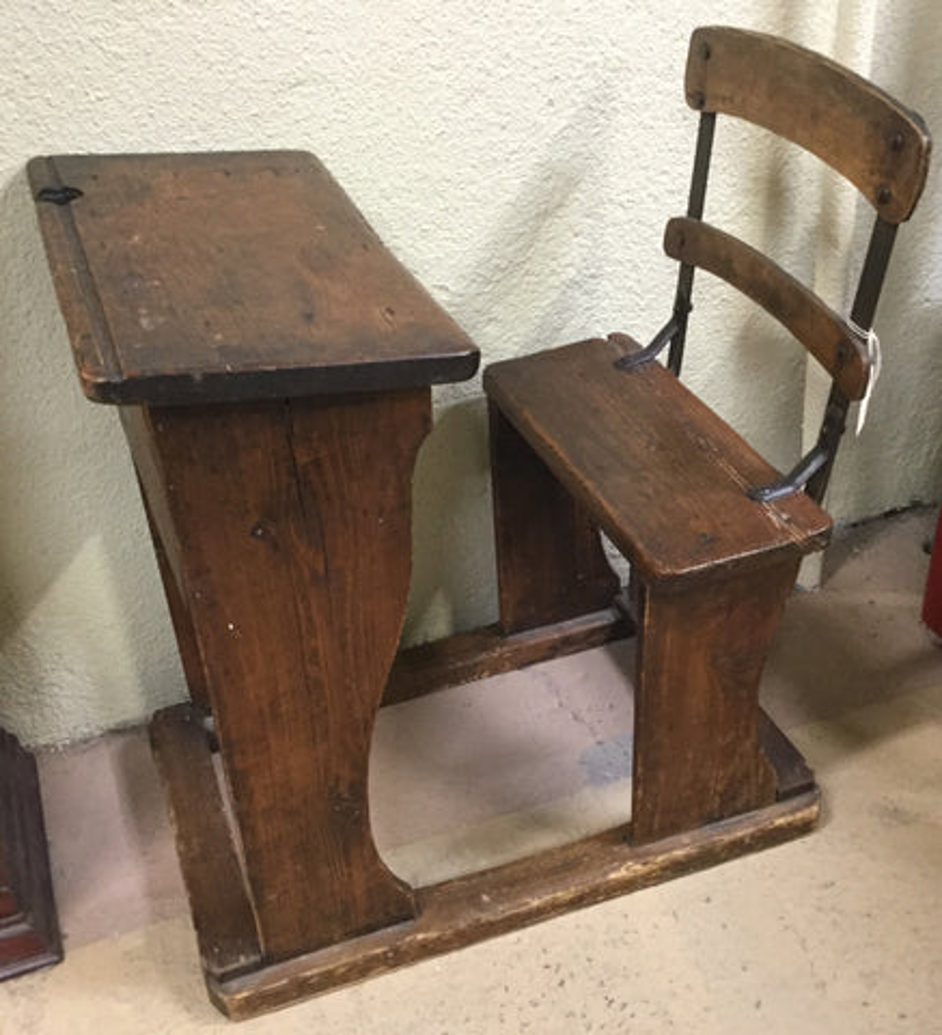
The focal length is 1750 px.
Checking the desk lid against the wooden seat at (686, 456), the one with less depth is the desk lid.
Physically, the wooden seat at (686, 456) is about 0.9 meters in length.
